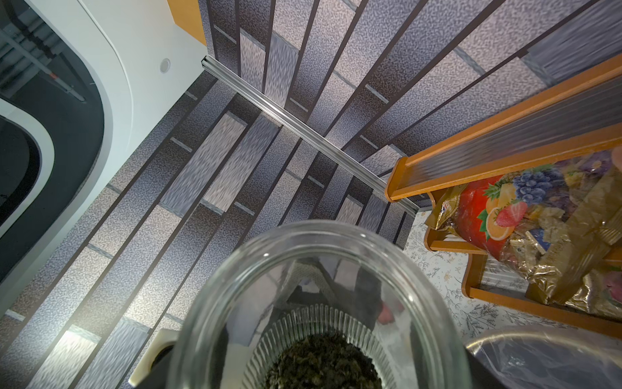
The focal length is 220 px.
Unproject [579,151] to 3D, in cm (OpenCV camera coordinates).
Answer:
(25.4, -3.8, 20.5)

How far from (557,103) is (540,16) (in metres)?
0.159

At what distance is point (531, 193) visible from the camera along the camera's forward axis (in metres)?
0.308

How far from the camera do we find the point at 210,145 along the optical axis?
29.46 inches

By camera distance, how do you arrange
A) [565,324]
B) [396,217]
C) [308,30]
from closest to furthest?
1. [565,324]
2. [308,30]
3. [396,217]

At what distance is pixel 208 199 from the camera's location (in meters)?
0.726

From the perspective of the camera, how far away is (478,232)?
0.368m

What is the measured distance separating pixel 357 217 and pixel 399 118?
391mm

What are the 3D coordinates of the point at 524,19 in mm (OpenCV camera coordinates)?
(317, -242, 326)

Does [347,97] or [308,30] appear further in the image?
[347,97]

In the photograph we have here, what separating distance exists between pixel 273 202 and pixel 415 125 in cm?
49.2

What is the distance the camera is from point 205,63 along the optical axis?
2.498 feet

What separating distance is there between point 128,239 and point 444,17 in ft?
2.928

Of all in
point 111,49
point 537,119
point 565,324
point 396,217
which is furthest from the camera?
point 111,49

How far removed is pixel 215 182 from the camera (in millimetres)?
739

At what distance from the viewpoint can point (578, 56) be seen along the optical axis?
32.6 centimetres

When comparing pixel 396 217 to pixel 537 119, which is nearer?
pixel 537 119

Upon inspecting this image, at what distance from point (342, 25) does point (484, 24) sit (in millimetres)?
251

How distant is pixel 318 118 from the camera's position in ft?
2.518

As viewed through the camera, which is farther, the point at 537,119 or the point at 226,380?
the point at 537,119

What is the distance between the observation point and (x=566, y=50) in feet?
1.074

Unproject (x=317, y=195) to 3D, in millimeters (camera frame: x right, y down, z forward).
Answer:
(28, 4, 836)

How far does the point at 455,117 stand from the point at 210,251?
0.752m
